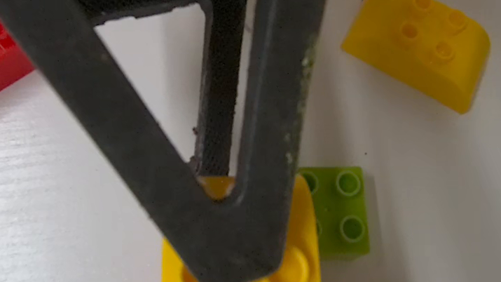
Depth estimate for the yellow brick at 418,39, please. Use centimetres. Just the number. 20
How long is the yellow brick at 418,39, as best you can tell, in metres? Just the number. 0.06
